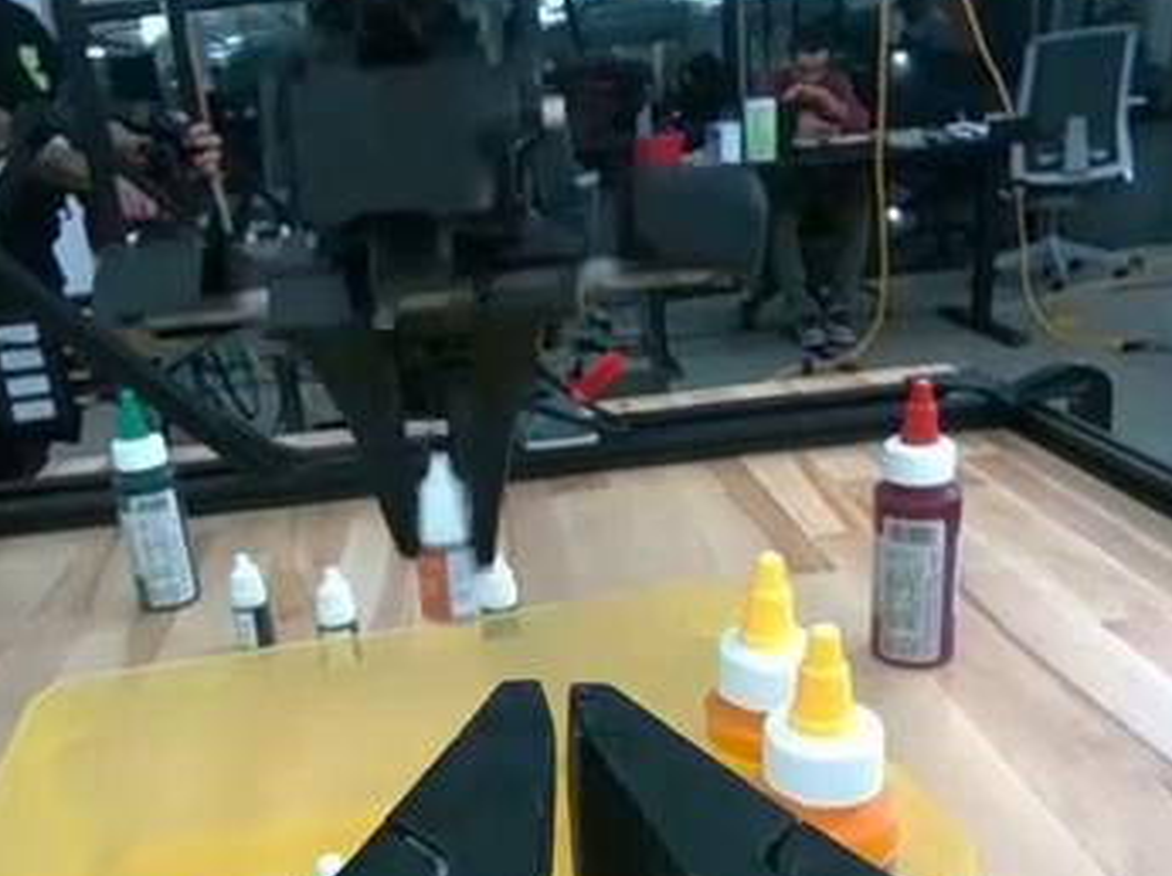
(1) With y pointing up, when moving the mouse from the small bottle at 918,490 to the orange bottle at 827,779, is the vertical offset negative or positive?
Solution: Negative
(2) If depth is the z coordinate along the optical axis, pointing away from the lens, is the depth of the orange bottle at 827,779 lower than that of the small bottle at 918,490?
Solution: Yes
